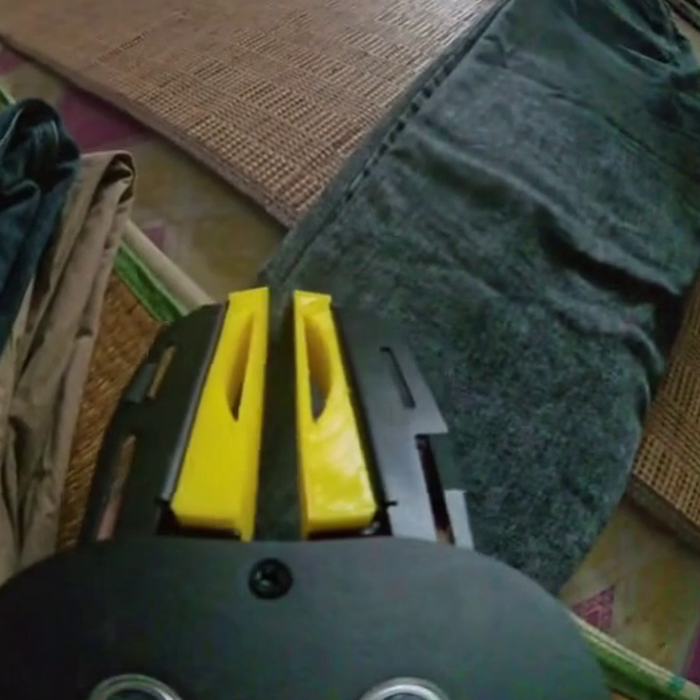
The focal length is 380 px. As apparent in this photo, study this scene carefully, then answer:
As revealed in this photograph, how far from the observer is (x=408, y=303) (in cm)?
24.7

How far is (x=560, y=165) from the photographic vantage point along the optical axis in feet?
0.970

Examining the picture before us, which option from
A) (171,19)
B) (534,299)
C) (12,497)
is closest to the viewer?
(12,497)

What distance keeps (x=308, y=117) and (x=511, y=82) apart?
0.755 ft

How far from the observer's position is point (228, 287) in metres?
0.264

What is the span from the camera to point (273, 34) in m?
0.350

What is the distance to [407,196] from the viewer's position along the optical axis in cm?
27.2

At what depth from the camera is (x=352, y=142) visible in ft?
0.970

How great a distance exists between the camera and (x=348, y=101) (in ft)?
1.027

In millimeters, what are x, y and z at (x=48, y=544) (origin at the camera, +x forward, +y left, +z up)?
(181, 186, -138)

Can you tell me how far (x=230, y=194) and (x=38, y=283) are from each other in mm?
169

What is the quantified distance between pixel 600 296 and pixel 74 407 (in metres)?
0.387

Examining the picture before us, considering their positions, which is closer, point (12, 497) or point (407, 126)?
point (12, 497)

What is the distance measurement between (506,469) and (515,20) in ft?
1.741

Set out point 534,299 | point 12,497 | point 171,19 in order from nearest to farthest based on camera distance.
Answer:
point 12,497
point 534,299
point 171,19

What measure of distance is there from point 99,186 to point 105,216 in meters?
0.028

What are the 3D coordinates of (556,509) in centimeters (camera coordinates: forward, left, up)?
(21.1, -12.9, -10.1)

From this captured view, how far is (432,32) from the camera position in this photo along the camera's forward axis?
36.2cm

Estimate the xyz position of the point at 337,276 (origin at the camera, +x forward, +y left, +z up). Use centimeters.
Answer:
(24.6, 0.7, 4.8)

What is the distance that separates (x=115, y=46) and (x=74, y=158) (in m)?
0.326

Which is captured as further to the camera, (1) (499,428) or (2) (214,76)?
(2) (214,76)

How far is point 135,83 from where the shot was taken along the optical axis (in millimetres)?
315

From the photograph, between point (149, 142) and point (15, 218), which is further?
point (149, 142)
